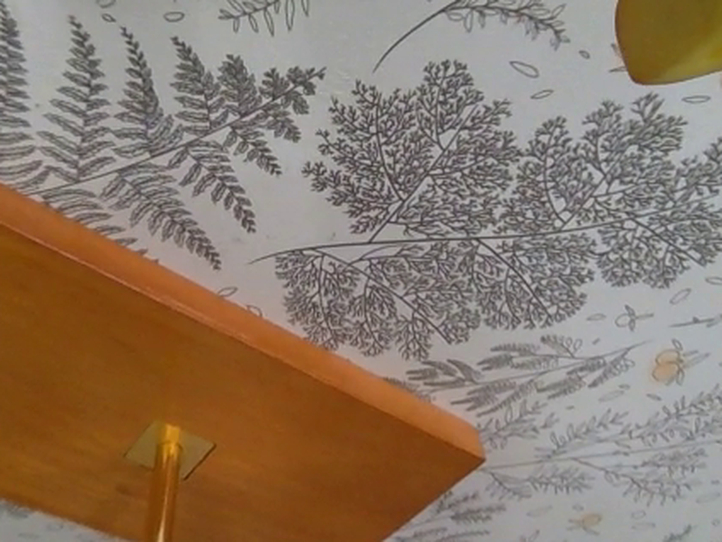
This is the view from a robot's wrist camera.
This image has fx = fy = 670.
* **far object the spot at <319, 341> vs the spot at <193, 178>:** The spot at <319, 341>.
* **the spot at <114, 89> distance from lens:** 18 centimetres.
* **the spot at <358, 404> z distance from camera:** 24 centimetres.
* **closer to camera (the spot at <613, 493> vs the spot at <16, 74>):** The spot at <16, 74>.
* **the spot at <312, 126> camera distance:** 19 centimetres.
